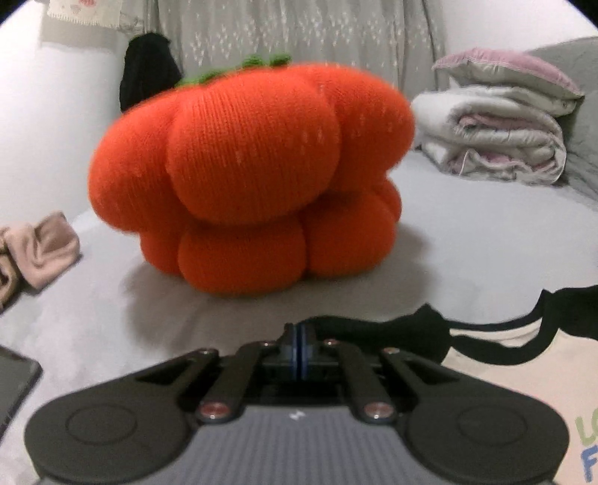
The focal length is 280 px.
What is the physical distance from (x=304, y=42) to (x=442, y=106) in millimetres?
1560

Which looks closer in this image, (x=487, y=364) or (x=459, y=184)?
(x=487, y=364)

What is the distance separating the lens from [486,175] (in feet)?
2.21

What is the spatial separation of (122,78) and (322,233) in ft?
7.85

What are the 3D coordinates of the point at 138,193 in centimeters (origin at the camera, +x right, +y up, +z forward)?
(-11.5, 5.0, 17.4)

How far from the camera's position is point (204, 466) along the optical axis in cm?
4.2

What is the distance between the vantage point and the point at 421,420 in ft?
0.18

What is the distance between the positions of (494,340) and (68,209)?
202.9 cm

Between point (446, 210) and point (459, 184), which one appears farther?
point (459, 184)

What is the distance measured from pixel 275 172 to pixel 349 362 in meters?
0.13

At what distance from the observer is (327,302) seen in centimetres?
27.1

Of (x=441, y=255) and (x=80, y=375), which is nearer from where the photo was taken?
(x=80, y=375)

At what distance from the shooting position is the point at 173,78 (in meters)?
1.67

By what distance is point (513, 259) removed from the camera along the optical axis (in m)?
0.30

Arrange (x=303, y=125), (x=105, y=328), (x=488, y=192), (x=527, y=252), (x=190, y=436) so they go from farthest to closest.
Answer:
1. (x=488, y=192)
2. (x=527, y=252)
3. (x=105, y=328)
4. (x=303, y=125)
5. (x=190, y=436)

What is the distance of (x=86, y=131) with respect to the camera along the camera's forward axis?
4.541 feet

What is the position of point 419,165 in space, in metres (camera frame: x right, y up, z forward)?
(0.415, 0.335, 0.852)

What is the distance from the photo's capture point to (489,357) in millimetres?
181

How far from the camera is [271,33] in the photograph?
1.60 m

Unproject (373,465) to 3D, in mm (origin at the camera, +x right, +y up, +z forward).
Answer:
(15, -40, 43)

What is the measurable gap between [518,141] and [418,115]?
17.21 inches

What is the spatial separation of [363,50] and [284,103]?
2.17 metres

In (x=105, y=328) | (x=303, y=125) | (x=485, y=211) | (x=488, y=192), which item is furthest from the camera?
(x=488, y=192)
